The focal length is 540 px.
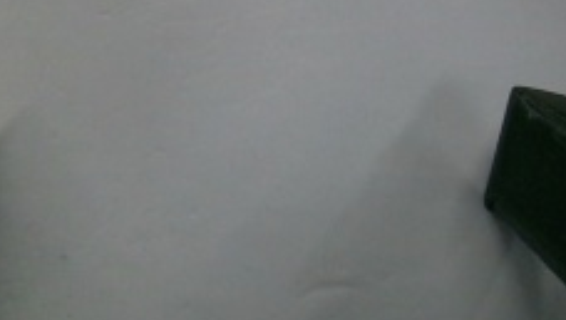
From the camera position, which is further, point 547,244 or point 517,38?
point 517,38

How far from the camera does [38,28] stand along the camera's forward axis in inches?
4.12

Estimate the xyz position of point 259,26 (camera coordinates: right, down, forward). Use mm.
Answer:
(-5, -29, 114)

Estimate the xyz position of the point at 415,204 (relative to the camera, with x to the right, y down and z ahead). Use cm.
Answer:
(2.4, 0.8, 10.6)

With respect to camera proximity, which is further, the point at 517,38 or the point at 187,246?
the point at 517,38

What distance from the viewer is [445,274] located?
102mm

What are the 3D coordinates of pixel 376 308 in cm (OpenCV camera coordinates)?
(1.5, 2.5, 9.8)

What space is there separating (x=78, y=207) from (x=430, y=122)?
0.230 ft

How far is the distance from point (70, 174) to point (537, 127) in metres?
0.076

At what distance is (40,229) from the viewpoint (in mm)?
91

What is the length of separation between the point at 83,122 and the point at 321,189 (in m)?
0.047

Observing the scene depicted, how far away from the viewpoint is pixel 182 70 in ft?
0.351

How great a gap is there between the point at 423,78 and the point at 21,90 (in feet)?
0.269

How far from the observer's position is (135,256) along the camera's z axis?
0.093 metres

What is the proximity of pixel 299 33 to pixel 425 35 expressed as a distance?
0.027 m

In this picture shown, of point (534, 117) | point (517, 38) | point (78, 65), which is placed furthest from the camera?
point (517, 38)

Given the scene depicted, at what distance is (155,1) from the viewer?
11.2 cm

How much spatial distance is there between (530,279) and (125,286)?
0.071m

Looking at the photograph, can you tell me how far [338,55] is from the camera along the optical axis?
0.115 metres

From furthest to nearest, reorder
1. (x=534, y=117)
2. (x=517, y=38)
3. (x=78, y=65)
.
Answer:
(x=517, y=38) > (x=78, y=65) > (x=534, y=117)

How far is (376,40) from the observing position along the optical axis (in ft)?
0.385

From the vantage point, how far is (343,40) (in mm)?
116
